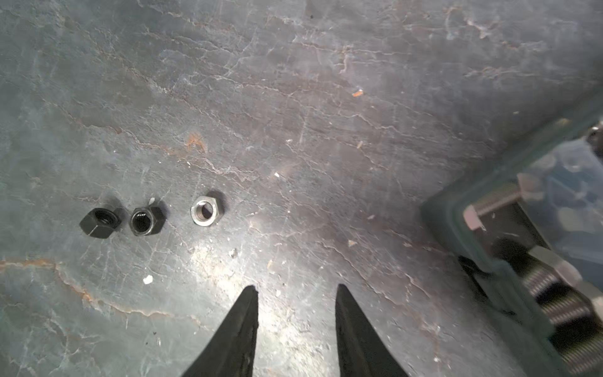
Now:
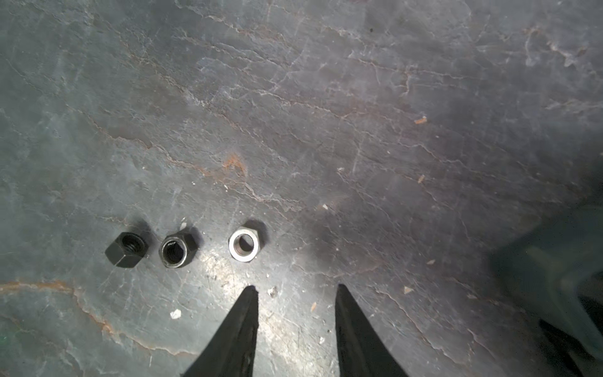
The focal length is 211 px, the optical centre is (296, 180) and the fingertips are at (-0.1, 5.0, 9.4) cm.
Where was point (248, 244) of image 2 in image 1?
[208, 211]
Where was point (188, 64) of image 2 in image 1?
[151, 57]
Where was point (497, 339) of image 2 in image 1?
[431, 280]
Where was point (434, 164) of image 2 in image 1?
[370, 131]
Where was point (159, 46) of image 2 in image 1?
[124, 42]
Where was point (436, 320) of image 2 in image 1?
[377, 267]
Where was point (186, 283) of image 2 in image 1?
[156, 251]
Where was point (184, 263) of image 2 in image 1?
[152, 231]
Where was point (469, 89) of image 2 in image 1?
[399, 63]
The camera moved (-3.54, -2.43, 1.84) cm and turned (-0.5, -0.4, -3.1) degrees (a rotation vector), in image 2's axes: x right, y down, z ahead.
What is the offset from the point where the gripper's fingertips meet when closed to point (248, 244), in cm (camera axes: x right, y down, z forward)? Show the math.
Match in image 1: (208, 211)
Lens distortion: small
Without the rotation = (208, 211) rotated by (0.5, 0.4, 3.1) degrees = (208, 204)
Shift in x = 208 - 248 = -40 px
Pixels from centre = 208 - 296 = -88 px
Depth = (focal length * move right - pixels from centre * move ahead) / shift = (211 * (-3.54) - (-88) * 1.84) / (-40) = (-746.94 - (-161.92)) / (-40) = -585.02 / (-40) = 14.6 cm
Right of the camera ~ -3.4 cm
Down from the camera ~ 4.1 cm
From the fingertips = (right, down, depth) - fingertips = (-3.4, 4.1, 14.6) - (-0.1, 5.0, 9.4) = (-3.3, -0.9, 5.2) cm
Between the fingers? no
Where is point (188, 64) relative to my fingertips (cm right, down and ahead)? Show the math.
Match in image 1: (151, 57)
Lens distortion: small
Without the rotation = (151, 57) rotated by (0.5, 0.4, 3.1) degrees = (159, 47)
Shift in x = 159 - 188 = -29 px
Pixels from centre = 159 - 296 = -137 px
Depth = (focal length * move right - pixels from centre * move ahead) / shift = (211 * (-3.54) - (-137) * 1.84) / (-29) = (-746.94 - (-252.08)) / (-29) = -494.86 / (-29) = 17.1 cm
Right of the camera ~ -8.8 cm
Down from the camera ~ -8.8 cm
From the fingertips = (right, down, depth) - fingertips = (-8.8, -8.8, 17.1) - (-0.1, 5.0, 9.4) = (-8.7, -13.8, 7.7) cm
Between the fingers? no
